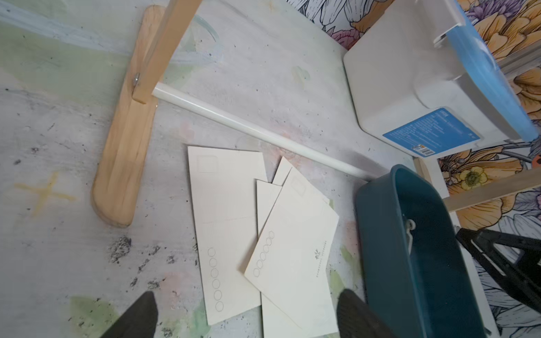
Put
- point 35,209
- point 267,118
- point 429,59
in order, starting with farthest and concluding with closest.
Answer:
point 429,59
point 267,118
point 35,209

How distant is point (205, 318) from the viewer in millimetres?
178

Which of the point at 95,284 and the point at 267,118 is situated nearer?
the point at 95,284

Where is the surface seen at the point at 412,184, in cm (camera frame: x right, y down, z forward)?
(22.1, 2.3, 38.9)

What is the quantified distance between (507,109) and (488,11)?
0.335 metres

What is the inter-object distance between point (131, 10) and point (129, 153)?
6.31 inches

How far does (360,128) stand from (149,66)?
0.402m

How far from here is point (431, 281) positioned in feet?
1.226

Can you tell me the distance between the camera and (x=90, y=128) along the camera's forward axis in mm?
172

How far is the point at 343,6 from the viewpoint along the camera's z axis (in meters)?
0.532

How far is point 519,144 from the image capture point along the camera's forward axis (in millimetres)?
647

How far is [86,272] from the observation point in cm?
14.2

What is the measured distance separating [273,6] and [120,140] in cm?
38.3

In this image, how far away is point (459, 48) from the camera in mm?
330

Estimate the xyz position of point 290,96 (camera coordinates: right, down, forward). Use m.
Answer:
(0.028, -0.103, 0.362)

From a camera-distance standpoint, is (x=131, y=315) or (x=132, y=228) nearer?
(x=131, y=315)

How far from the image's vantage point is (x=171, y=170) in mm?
204

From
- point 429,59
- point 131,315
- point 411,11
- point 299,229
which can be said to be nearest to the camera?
point 131,315

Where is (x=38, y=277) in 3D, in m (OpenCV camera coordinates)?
(-0.140, 0.061, 0.127)

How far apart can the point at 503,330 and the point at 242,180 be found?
0.744 meters

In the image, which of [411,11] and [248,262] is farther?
[411,11]

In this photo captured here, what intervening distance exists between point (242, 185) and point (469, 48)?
0.334 metres

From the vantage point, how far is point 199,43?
282mm
